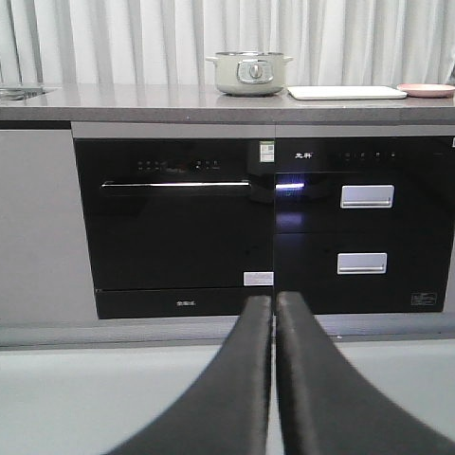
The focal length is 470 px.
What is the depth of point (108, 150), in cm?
137.8
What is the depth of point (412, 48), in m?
1.95
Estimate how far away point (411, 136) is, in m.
1.42
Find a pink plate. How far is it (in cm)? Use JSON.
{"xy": [421, 90], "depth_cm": 156.6}
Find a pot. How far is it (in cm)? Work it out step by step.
Position in the image: (245, 73)
Endpoints: (215, 73), (284, 73)
Apparent span = 284 - 215 = 69 px
Real span ≈ 23.3 cm
Depth = focal length * real span / apparent span = 470 * 23.3 / 69 = 158.7 cm
